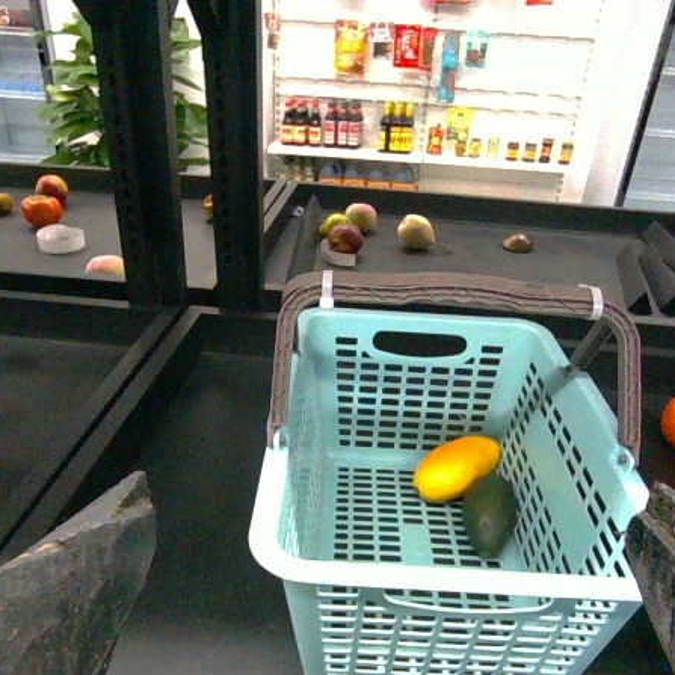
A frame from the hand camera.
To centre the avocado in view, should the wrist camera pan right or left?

right

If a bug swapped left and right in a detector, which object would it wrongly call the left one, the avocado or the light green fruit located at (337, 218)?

the avocado

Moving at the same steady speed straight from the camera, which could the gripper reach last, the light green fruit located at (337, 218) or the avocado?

the light green fruit

